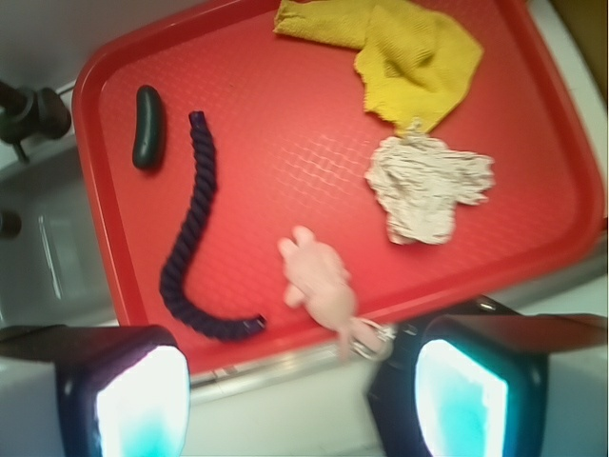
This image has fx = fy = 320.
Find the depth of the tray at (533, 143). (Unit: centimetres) ~25.5 cm.
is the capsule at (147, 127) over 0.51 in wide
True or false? True.
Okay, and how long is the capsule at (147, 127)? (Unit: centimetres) ~7.4 cm.
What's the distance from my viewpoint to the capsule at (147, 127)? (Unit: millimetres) ~270 mm.
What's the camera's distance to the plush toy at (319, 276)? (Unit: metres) ~0.245 m.
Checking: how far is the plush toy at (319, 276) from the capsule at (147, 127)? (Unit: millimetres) ~196 mm.
